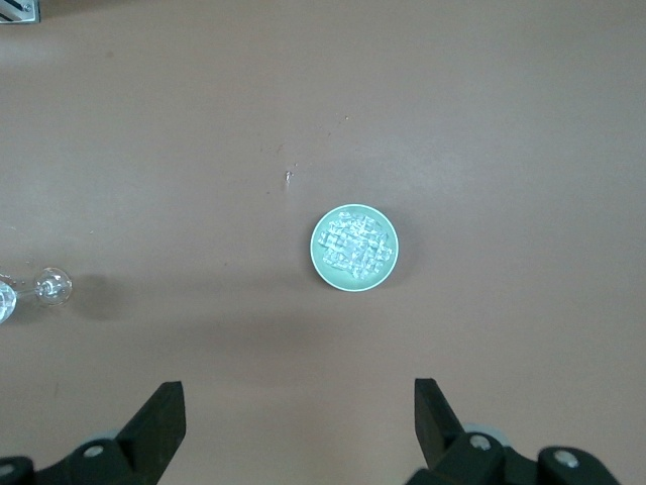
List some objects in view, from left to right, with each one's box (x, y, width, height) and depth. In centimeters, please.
1. clear wine glass: [0, 268, 73, 55], 69.0 cm
2. mint green bowl: [310, 204, 89, 88], 62.6 cm

